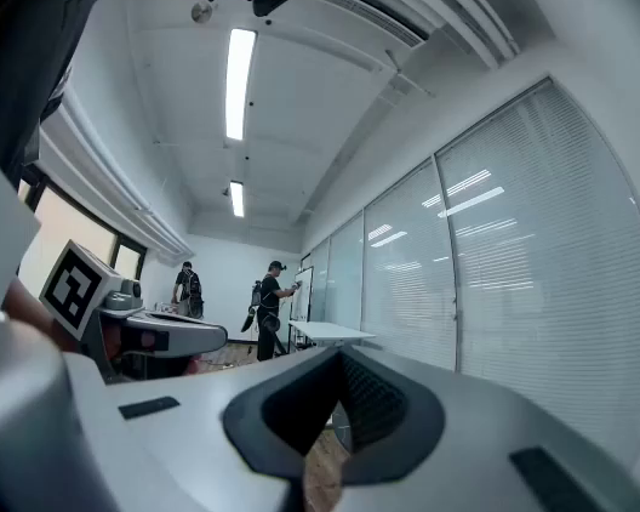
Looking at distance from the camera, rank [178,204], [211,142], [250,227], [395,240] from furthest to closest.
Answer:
1. [250,227]
2. [178,204]
3. [211,142]
4. [395,240]

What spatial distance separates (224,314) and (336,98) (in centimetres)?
442.8

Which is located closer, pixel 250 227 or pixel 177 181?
pixel 177 181

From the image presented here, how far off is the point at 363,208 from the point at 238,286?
10.977 feet

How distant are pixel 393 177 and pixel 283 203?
2.905 metres

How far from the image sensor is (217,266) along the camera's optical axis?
401.2cm

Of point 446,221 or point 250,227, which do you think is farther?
point 250,227

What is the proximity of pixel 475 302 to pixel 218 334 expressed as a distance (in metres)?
1.180

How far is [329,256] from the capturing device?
3.112 meters

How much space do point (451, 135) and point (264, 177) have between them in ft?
10.142

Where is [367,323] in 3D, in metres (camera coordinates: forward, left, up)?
(1.757, -0.485, -0.696)

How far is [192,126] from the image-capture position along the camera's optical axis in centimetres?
207.8

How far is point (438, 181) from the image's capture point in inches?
46.51

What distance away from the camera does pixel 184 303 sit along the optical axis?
9.131 feet

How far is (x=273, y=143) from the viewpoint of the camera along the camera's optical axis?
99.56 inches

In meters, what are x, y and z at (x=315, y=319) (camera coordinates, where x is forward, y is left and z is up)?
(3.154, 0.087, -1.140)

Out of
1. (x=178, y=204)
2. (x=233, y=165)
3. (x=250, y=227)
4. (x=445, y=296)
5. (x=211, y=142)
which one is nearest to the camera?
(x=445, y=296)

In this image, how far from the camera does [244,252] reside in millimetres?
4342

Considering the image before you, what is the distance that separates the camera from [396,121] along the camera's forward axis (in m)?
1.761

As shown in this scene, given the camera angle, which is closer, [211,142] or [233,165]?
[211,142]

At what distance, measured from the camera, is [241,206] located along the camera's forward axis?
3372 millimetres

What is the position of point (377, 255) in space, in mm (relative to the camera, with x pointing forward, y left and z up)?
(1827, -599, 7)

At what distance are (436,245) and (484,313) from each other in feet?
1.860
